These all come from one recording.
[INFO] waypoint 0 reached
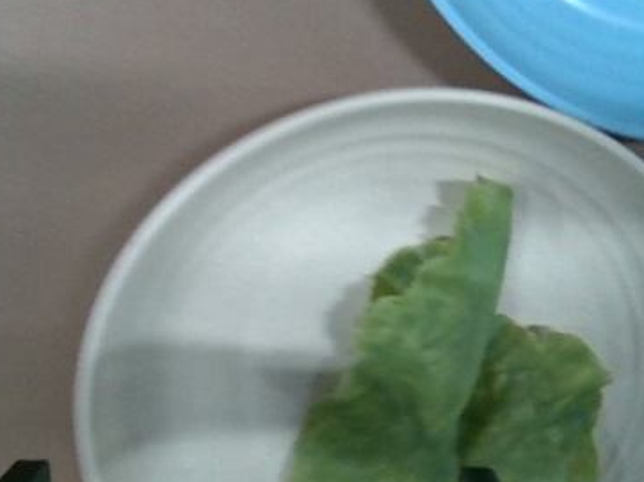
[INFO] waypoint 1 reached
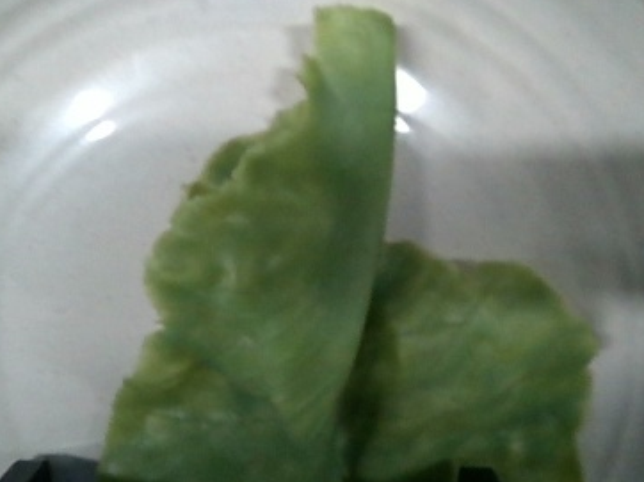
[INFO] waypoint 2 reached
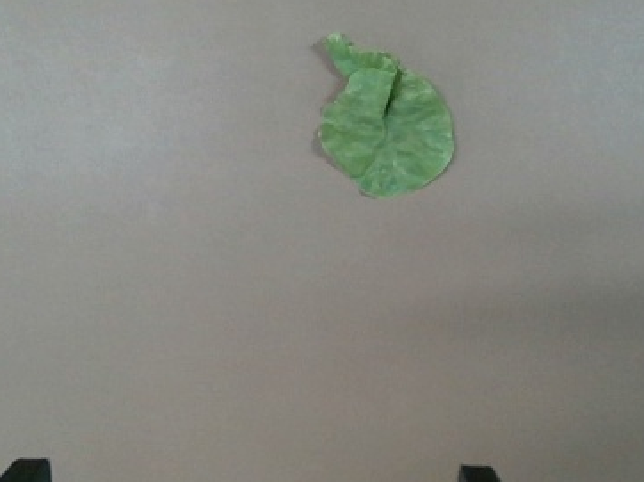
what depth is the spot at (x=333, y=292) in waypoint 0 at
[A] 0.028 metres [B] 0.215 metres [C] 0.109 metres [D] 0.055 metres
B
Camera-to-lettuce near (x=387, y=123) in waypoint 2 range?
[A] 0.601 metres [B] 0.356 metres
A
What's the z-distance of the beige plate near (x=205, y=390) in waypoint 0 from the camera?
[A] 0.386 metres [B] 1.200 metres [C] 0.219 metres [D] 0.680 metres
C
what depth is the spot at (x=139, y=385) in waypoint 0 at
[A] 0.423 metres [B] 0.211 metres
B
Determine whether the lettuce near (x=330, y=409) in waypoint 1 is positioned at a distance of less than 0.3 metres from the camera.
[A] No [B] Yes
B
